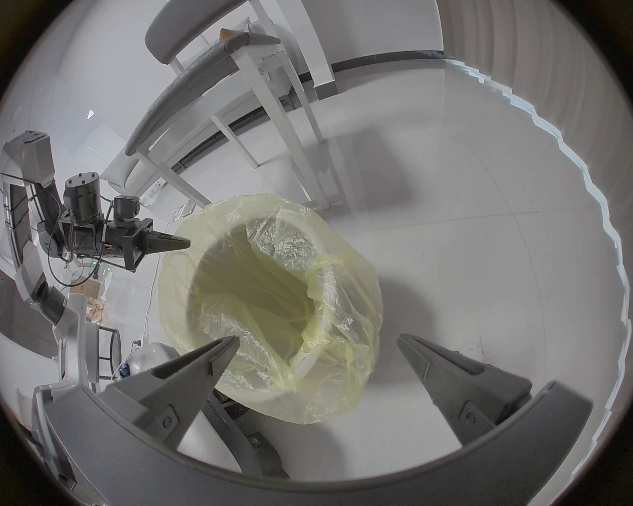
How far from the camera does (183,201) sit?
98.7 cm

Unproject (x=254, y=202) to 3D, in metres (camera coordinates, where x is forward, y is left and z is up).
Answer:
(0.215, 0.082, 0.069)

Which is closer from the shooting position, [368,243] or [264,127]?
[368,243]

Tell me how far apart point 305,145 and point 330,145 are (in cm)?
13.2

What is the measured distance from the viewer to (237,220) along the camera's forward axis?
217mm

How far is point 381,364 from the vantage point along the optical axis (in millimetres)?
294

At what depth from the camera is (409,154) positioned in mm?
463

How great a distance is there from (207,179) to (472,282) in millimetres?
1346

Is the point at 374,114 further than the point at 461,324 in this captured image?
Yes

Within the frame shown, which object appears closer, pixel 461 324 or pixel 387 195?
pixel 461 324

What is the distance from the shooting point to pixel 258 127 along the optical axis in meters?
1.00

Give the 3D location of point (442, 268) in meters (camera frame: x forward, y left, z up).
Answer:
(0.318, -0.275, -0.031)

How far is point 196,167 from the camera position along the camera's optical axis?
1.17m

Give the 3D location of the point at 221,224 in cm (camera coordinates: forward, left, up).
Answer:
(22.5, 13.6, 4.2)

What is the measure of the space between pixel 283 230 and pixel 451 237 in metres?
0.38

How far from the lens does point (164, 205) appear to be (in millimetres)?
1177

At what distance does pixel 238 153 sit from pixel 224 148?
333 mm

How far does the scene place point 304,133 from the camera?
72.9 cm

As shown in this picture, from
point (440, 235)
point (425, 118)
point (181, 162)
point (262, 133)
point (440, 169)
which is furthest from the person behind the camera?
point (181, 162)

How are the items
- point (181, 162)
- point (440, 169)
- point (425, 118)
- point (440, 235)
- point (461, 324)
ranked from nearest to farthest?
point (461, 324) → point (440, 235) → point (440, 169) → point (425, 118) → point (181, 162)

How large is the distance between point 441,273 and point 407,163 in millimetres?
348

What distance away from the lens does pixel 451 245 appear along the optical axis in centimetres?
32.6

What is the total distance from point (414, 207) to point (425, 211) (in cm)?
3.0
